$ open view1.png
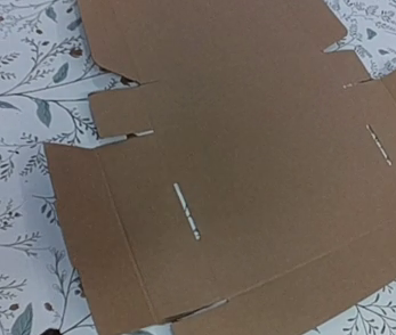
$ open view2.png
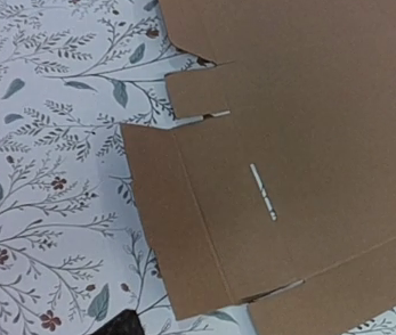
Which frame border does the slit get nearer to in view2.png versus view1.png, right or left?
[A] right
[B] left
[A]
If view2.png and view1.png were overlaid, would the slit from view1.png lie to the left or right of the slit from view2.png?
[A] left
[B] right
[A]
